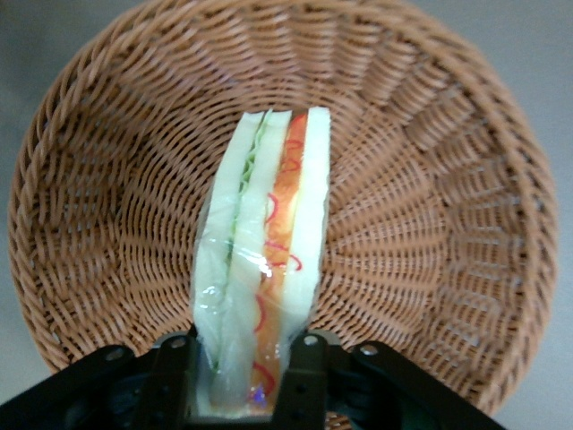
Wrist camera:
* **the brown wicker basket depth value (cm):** 22
